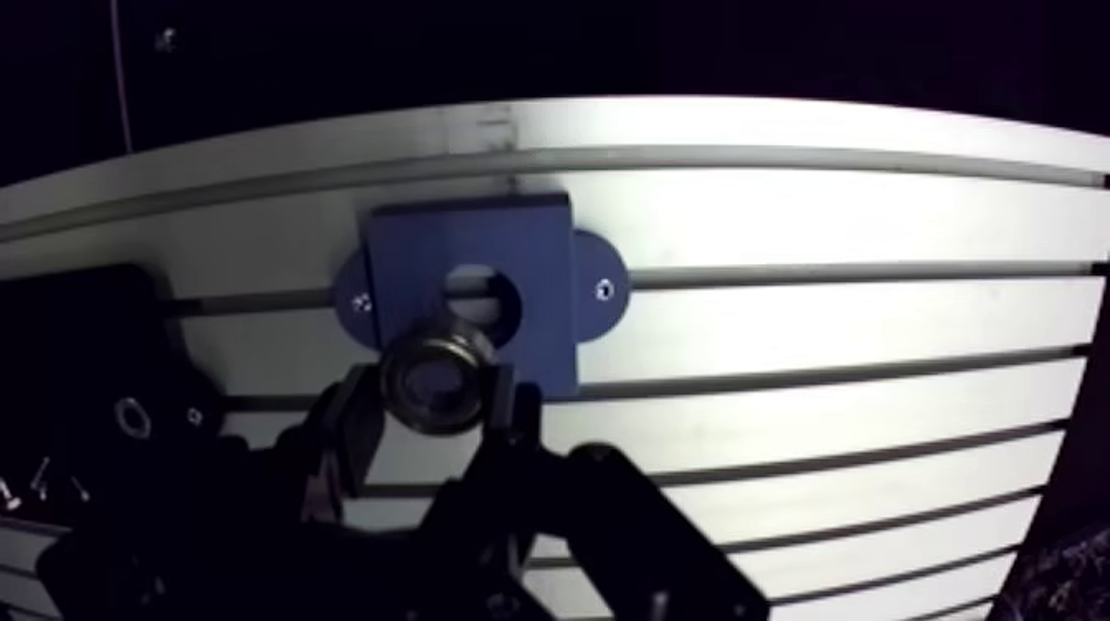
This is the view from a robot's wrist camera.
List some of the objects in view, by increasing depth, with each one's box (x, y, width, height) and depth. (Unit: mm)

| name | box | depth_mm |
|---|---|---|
| metal ring | [382, 319, 112, 115] | 176 |
| blue mounting block | [334, 197, 297, 201] | 229 |
| metal screw | [595, 279, 19, 23] | 248 |
| black tray | [0, 264, 223, 261] | 266 |
| metal ring | [114, 396, 38, 45] | 270 |

